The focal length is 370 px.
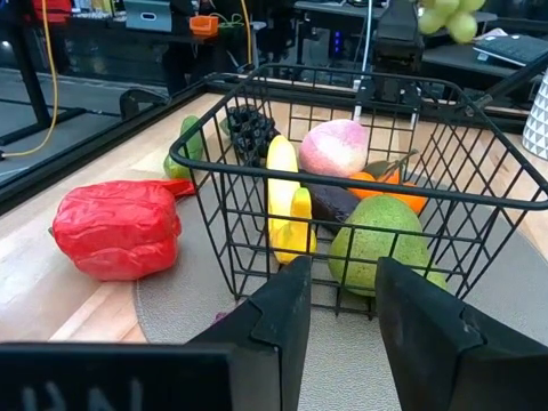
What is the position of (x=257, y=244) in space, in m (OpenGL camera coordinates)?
(-0.014, -0.037, -0.348)

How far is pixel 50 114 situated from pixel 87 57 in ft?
2.919

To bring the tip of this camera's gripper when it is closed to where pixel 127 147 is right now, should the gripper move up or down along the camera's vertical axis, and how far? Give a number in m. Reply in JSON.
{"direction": "up", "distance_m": 0.101}

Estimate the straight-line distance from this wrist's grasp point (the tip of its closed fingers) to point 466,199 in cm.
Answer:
11.5

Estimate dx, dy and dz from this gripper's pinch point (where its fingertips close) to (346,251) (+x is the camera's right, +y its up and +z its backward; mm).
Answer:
(31, -13, -151)

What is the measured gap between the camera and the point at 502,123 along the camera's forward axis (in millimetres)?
622

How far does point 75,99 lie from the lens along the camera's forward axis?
10.659 feet

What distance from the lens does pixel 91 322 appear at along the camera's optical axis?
28.0 cm

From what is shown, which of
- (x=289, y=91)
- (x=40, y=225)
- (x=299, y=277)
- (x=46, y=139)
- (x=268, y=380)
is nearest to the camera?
(x=268, y=380)

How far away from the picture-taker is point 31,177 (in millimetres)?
430

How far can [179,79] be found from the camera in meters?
2.722

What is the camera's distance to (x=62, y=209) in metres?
0.300

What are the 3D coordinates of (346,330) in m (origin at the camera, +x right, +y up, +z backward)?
(0.055, -0.094, -0.273)

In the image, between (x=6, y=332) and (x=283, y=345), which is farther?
(x=6, y=332)

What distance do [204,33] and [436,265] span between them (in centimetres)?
210.0

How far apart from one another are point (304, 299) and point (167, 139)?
1.745 ft

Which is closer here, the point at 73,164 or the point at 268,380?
the point at 268,380

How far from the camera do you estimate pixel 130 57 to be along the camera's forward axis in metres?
3.453

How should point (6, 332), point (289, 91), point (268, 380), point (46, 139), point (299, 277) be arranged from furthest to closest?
point (46, 139) > point (289, 91) > point (6, 332) > point (299, 277) > point (268, 380)

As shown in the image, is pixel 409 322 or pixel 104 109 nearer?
pixel 409 322

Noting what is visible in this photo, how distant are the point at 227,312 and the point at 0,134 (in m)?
3.153

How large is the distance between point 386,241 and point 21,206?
375 millimetres

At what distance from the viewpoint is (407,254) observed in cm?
25.6

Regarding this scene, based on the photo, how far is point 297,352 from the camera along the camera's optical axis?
0.079m

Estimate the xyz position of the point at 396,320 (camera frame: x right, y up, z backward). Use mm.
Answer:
(28, -26, -81)

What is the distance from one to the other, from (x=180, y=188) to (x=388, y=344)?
35.2 cm

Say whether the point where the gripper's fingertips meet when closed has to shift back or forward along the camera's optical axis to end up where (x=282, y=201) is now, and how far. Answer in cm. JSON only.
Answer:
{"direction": "forward", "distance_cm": 18.9}
